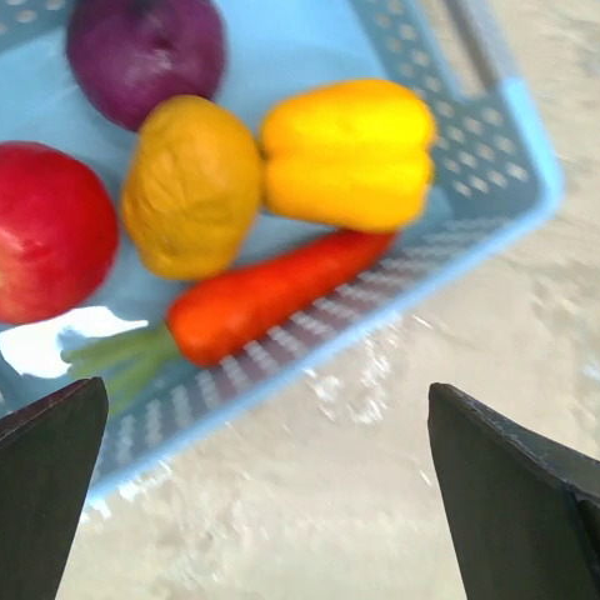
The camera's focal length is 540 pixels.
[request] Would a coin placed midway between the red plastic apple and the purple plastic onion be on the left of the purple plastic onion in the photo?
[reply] yes
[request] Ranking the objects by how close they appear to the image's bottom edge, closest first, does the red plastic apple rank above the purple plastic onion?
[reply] yes
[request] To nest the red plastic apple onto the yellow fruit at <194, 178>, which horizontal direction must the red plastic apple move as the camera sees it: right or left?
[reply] right
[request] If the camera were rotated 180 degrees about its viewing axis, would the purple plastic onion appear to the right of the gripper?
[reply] yes
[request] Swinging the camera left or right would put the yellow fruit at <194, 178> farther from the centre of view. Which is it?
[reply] right
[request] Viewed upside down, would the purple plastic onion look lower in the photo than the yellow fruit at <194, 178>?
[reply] yes
